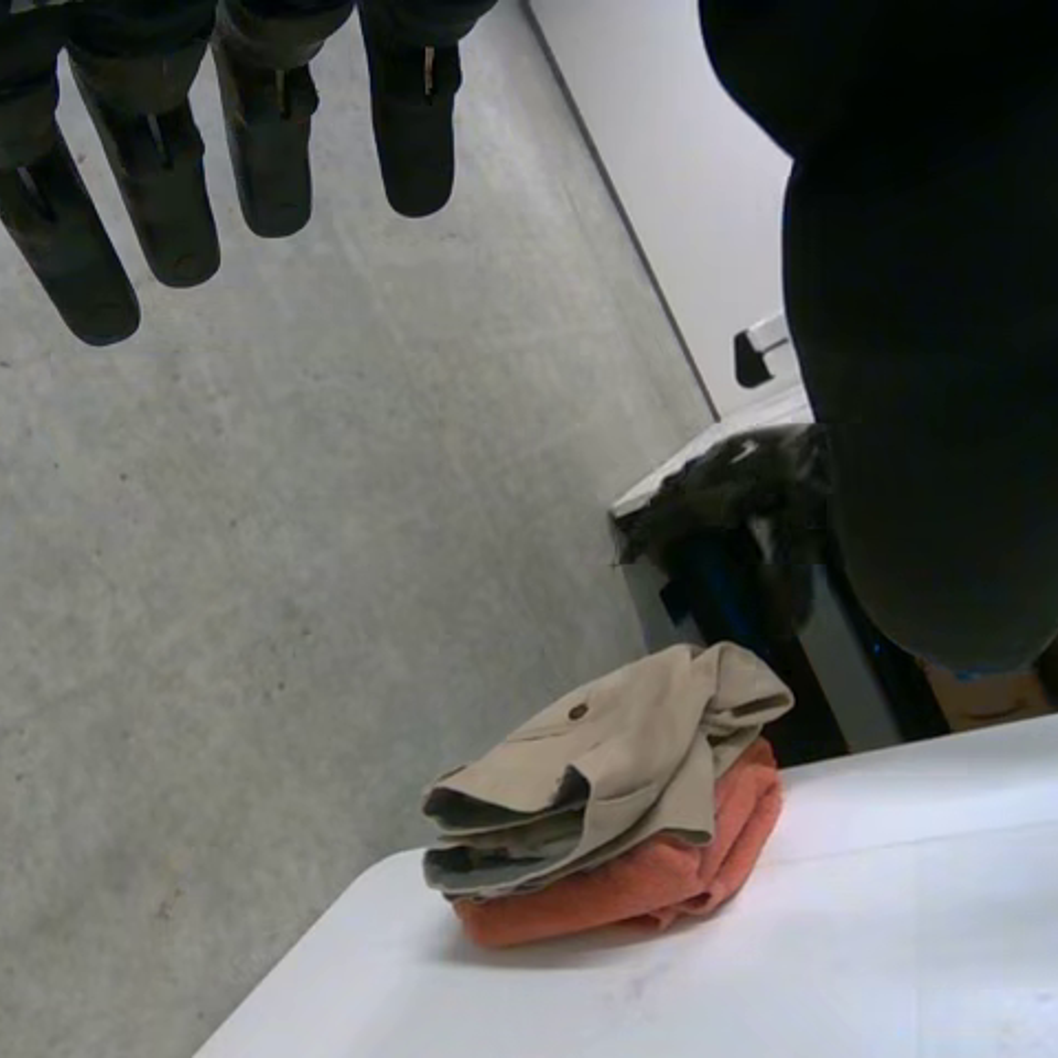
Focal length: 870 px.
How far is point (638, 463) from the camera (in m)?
1.99
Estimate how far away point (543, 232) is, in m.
2.02
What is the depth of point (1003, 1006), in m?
0.38
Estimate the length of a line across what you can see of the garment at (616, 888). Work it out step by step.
True size: about 21.2 cm
Edges: (512, 944), (781, 801)
Size in pixels = sqrt((781 - 512)^2 + (944 - 801)^2) = 305 px
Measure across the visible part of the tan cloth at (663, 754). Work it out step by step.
True size: about 26.8 cm
Edges: (442, 838), (788, 708)
Size in pixels = sqrt((788 - 442)^2 + (838 - 708)^2) = 370 px
